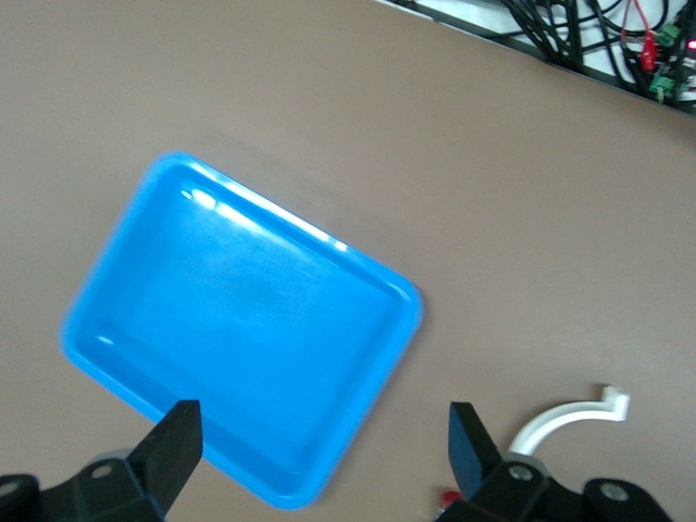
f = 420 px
(1) Point to a blue tray, then give the depth in metres. Return JSON.
Solution: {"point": [164, 284], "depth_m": 0.476}
